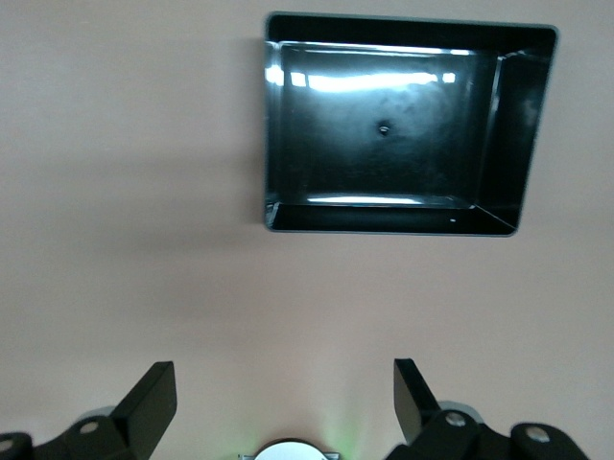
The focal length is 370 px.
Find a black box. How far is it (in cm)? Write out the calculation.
Pixel: (518, 124)
Edges: (266, 121), (537, 130)
Apparent size = √((537 − 266)² + (130 − 121)²) = 271 px
Actual size ≈ 34.2 cm
Distance from the camera = focal length × actual size ÷ apparent size = 370 × 34.2 ÷ 271 = 46.7 cm
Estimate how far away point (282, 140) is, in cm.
52.2
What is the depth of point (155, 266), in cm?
57.4
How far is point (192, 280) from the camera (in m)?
0.583
